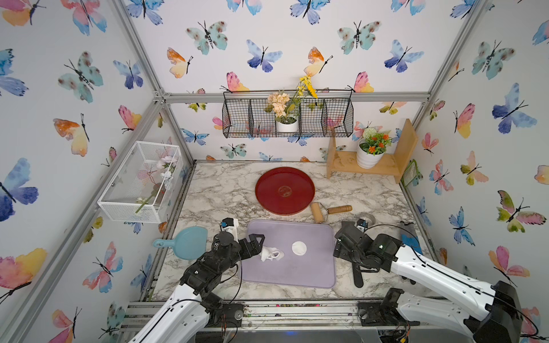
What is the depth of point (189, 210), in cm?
103.4
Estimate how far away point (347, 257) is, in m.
0.704
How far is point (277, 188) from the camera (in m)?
1.111
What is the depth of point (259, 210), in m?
1.029
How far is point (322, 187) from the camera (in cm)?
111.9
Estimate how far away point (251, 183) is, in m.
1.131
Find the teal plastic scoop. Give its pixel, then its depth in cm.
(188, 243), 92.1 cm
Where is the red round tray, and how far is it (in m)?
(284, 190), 1.105 m
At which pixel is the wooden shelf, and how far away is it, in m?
(346, 162), 1.130 m
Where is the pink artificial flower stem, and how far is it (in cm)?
(167, 177), 71.7 cm
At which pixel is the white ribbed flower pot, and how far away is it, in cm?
(365, 160), 105.9 cm
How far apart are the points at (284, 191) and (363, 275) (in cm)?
51.3
